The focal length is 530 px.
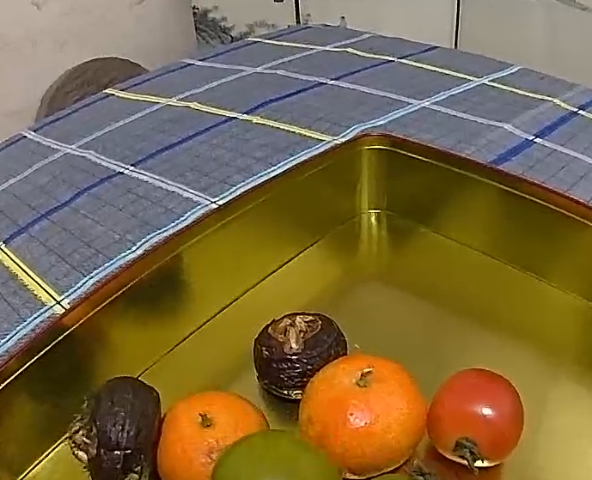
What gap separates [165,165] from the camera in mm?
375

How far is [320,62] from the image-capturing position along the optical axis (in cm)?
56.3

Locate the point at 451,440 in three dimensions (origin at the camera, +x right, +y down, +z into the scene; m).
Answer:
(0.048, 0.060, 0.148)

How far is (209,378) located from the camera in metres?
0.20

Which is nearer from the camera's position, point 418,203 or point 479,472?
point 479,472

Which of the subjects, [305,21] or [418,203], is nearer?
[418,203]

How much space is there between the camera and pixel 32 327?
24.5 centimetres

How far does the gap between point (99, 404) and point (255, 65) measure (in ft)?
1.62

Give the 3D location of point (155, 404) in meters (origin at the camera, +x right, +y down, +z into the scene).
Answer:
(-0.044, 0.048, 0.152)

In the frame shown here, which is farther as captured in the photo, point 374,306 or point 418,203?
point 418,203

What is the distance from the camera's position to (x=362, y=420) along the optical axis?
14.6cm

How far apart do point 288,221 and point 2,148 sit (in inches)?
15.62

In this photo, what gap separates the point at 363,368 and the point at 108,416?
0.258 ft

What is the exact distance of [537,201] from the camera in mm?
217

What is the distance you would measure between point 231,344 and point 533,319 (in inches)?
5.14

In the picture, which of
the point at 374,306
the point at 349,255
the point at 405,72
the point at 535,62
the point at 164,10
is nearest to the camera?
the point at 374,306

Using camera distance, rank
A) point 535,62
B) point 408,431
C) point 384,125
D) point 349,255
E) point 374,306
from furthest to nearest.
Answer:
point 535,62, point 384,125, point 349,255, point 374,306, point 408,431

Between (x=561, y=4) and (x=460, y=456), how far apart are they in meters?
0.94

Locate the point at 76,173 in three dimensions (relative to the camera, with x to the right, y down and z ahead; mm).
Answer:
(-170, -60, 391)

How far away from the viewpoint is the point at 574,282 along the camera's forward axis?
0.22 m

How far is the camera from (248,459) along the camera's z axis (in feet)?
0.40

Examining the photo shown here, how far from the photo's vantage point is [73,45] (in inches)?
60.97

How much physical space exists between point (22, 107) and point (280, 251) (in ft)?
5.21
